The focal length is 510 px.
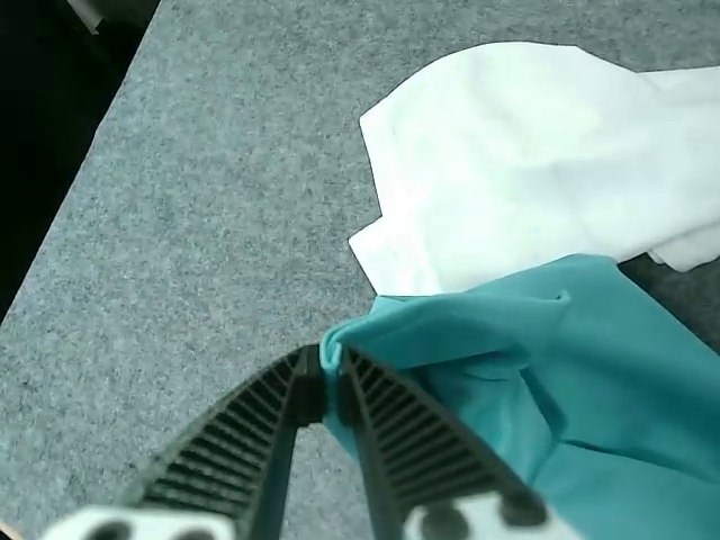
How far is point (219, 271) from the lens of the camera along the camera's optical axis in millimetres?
330

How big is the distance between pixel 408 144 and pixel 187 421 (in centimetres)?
21.3

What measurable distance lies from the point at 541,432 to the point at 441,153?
0.151m

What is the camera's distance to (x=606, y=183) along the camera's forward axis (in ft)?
0.783

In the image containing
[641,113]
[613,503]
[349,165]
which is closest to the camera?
[613,503]

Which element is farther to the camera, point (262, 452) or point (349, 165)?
point (349, 165)

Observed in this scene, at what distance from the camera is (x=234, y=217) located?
1.104 ft

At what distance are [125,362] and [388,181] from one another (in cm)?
20.8

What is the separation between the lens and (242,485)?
0.085m

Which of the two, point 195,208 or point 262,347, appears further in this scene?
point 195,208

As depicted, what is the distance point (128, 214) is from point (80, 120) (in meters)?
0.254

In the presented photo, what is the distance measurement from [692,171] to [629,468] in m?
0.128

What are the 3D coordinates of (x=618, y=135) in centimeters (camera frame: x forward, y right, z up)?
(23.7, 12.1, 6.3)

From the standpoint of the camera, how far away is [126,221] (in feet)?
1.192

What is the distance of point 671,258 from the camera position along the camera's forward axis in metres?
0.238

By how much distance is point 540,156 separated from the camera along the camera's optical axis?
25.5cm

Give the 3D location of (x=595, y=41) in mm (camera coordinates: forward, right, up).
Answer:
(290, 135, 131)

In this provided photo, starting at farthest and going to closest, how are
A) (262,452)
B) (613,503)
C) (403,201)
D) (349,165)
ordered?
(349,165)
(403,201)
(613,503)
(262,452)

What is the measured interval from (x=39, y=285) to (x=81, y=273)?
3.8 cm

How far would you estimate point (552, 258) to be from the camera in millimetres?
251

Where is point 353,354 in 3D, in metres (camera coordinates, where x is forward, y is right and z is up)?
(0.126, -0.001, -0.021)

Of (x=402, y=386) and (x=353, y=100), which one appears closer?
(x=402, y=386)

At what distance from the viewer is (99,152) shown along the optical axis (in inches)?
15.22
